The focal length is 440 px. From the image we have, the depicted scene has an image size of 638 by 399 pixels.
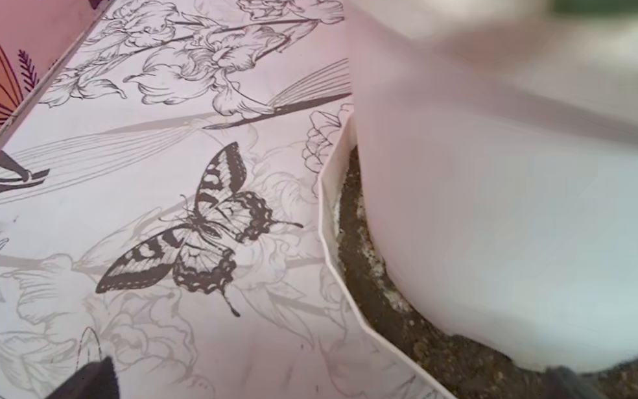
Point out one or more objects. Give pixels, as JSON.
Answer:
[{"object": "plant pot", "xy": [534, 200]}]

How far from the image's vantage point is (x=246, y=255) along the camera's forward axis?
201mm

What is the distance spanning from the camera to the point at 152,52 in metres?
0.289

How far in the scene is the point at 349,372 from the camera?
17.1 cm

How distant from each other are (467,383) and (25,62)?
387mm

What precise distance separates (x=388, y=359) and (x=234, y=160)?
11.9cm

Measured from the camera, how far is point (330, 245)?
18.7 centimetres

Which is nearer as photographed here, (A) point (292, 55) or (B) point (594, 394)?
(B) point (594, 394)

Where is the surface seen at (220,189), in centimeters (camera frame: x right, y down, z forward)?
(-5.0, -0.6, 22.2)

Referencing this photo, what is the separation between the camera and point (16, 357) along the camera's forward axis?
18.7 cm

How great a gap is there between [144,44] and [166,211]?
139 millimetres

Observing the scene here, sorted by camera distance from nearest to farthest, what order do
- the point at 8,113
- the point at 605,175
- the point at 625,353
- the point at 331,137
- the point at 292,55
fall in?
the point at 605,175 → the point at 625,353 → the point at 331,137 → the point at 292,55 → the point at 8,113

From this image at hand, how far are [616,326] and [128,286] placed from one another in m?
0.181

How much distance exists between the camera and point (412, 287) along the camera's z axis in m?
0.159

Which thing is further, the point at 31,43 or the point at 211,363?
the point at 31,43

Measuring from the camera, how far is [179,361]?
0.179 metres

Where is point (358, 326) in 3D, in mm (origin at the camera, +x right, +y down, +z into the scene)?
(15, 45, 179)

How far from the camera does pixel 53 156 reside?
0.245m
